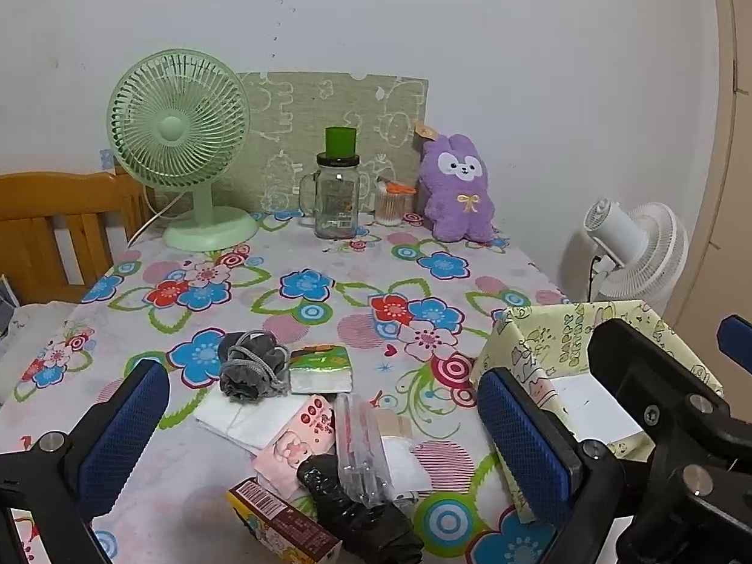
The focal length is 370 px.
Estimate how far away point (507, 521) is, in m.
0.20
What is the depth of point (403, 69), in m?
0.65
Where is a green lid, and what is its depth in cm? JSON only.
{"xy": [341, 142], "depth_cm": 58.5}
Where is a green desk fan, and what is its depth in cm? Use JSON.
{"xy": [182, 144], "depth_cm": 47.6}
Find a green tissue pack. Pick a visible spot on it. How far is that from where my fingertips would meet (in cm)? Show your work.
Where the fingertips would meet: at (320, 354), depth ~ 13.1 cm
Green tissue pack: at (321, 368), depth ~ 30.2 cm
Ahead = object depth - fingertip depth = 30.2 - 13.1 = 17.1 cm
Right of the fingertips ~ 0.1 cm
Down from the fingertips ~ 5.7 cm
Total distance = sqrt(ahead**2 + right**2 + down**2) = sqrt(17.1**2 + 0.1**2 + 5.7**2) = 18.0 cm
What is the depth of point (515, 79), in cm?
65.2
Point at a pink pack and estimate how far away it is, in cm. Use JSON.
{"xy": [297, 446], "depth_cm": 25.6}
